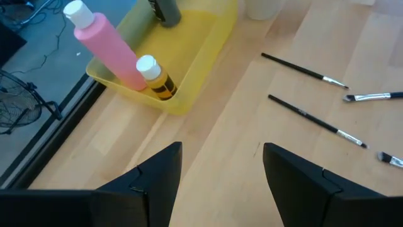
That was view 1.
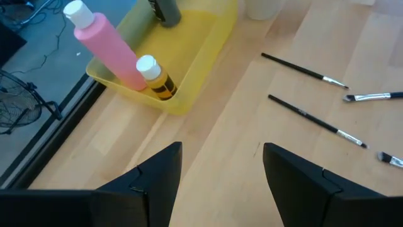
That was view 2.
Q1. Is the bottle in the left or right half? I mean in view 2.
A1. Left

